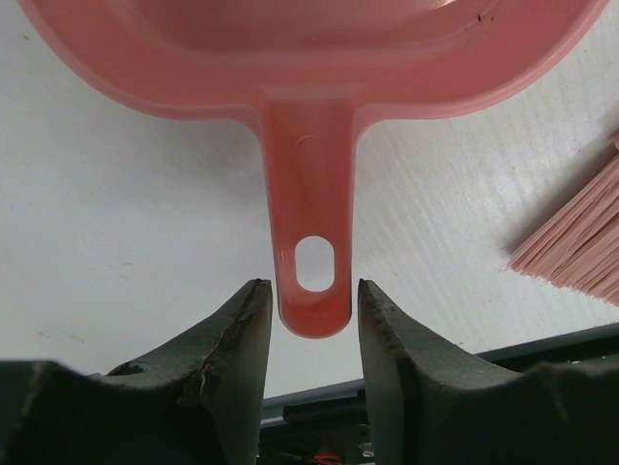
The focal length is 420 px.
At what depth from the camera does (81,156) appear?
0.167 m

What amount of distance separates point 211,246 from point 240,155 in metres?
0.053

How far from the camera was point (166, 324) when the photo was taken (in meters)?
0.242

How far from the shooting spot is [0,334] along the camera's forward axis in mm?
268

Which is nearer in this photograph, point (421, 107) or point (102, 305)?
point (421, 107)

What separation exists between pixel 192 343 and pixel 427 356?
47 mm

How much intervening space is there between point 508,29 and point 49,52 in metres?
0.143

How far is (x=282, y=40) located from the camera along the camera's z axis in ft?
0.410

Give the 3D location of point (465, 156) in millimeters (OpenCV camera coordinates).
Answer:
(57, -27, 151)

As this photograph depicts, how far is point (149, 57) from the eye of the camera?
0.416 feet

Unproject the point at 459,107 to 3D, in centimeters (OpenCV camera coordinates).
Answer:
(4.3, -3.6, 11.9)

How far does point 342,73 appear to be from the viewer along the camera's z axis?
0.121m

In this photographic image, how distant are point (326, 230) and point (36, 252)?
161mm

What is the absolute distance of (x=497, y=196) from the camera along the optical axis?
0.162 meters

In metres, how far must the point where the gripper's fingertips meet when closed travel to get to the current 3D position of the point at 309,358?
0.120

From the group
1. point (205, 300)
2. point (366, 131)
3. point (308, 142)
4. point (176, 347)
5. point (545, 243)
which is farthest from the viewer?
point (205, 300)

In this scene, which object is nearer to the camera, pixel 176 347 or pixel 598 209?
pixel 176 347

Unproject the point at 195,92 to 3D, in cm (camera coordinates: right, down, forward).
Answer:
(-3.3, -4.1, 12.4)

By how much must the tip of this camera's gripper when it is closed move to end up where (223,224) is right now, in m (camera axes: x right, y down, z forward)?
(-0.039, -0.023, 0.035)

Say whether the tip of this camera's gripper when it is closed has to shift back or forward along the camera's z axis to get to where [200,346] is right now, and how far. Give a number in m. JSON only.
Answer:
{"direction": "back", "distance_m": 0.064}

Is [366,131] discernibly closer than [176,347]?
No

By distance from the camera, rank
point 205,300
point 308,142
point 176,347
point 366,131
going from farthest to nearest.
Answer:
point 205,300, point 366,131, point 308,142, point 176,347

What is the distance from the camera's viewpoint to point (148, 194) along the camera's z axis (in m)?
0.177

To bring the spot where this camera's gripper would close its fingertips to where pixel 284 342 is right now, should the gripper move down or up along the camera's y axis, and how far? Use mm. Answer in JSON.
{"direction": "down", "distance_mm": 44}

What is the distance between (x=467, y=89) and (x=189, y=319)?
18.6cm

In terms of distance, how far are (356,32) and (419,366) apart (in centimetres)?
9.5

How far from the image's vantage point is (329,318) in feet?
0.468
